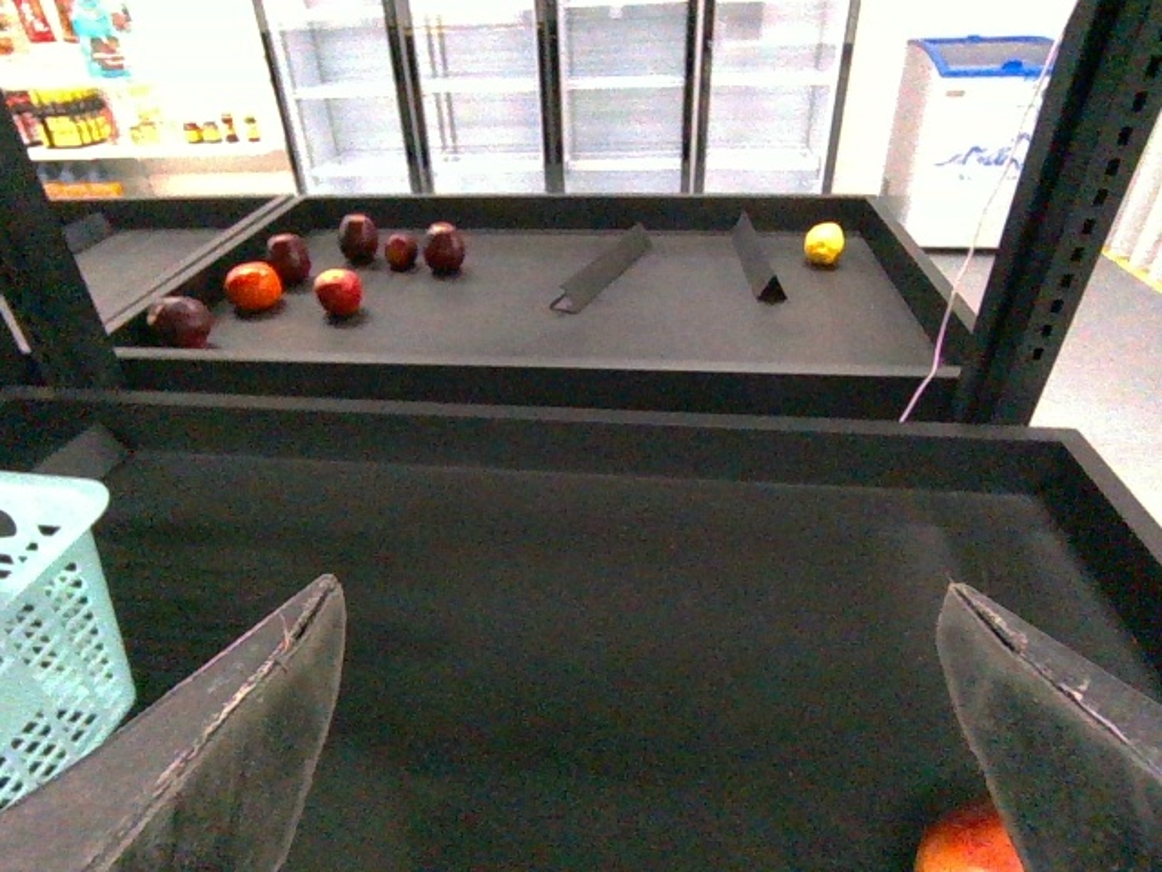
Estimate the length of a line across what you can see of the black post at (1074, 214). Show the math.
Actual size ≈ 8.2 cm
Opposite edges: (1016, 196), (1109, 226)
Size in pixels = √((1109 - 1016)² + (226 - 196)²) = 98 px
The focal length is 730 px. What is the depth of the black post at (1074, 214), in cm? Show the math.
Depth = focal length · actual size / size in pixels = 730 · 8.2 / 98 = 61.1 cm
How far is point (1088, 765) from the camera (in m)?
0.073
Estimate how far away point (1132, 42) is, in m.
0.542
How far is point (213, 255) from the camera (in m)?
1.247
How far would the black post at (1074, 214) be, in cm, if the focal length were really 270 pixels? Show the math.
Depth = focal length · actual size / size in pixels = 270 · 8.2 / 98 = 22.6 cm
